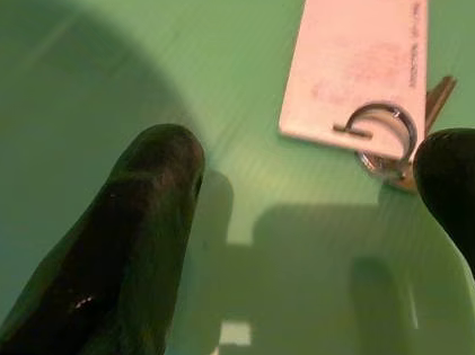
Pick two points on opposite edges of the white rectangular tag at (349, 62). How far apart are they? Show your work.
Physical size ≈ 4.9 cm
Edge pixels: (295, 51), (426, 79)
Apparent size = √((426 − 295)² + (79 − 51)²) = 134 px
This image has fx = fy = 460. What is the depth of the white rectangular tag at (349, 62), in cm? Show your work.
Depth = focal length × physical size / apparent size = 460 × 4.9 / 134 = 16.8 cm
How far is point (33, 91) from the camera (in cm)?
15.1
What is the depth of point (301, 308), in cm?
12.6
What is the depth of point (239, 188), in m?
0.14
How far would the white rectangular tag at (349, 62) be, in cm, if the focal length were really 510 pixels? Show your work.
Depth = focal length × physical size / apparent size = 510 × 4.9 / 134 = 18.6 cm
